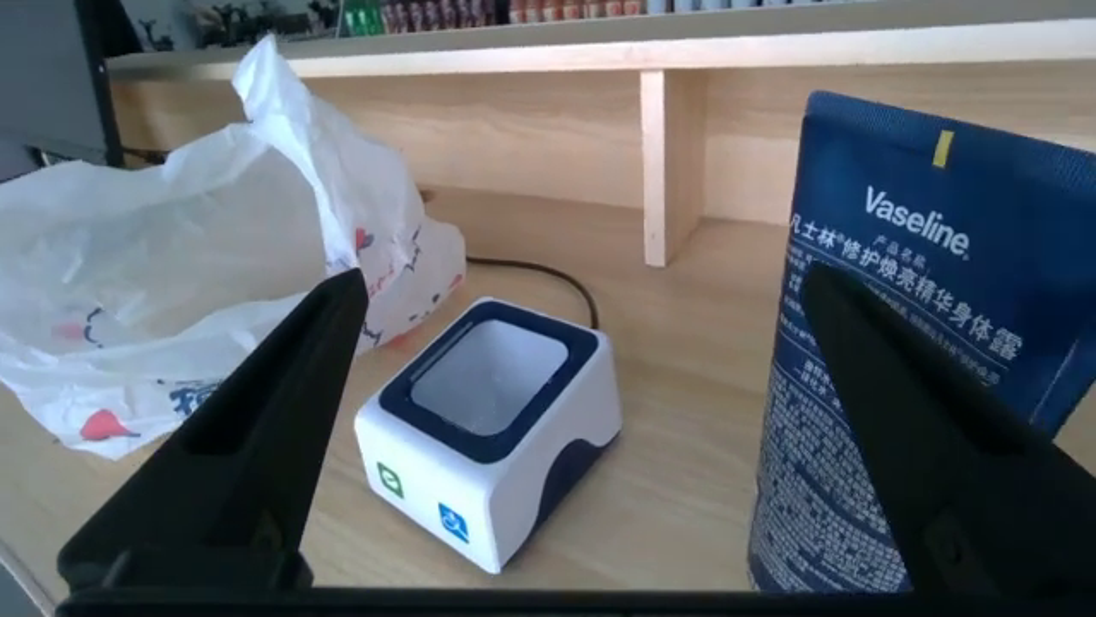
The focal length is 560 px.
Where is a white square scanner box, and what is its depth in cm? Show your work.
Pixel: (485, 429)
Edges: (409, 515), (573, 324)
Size in the image = √((573 - 409)² + (515 - 324)²) = 252 px
True size ≈ 12.2 cm
Distance from the camera = focal length × true size / size in the image = 560 × 12.2 / 252 = 27.1 cm
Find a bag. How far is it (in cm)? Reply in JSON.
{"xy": [165, 257], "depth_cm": 45.7}
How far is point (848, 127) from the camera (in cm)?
12.7
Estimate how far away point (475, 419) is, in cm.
25.4
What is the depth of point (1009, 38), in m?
0.28
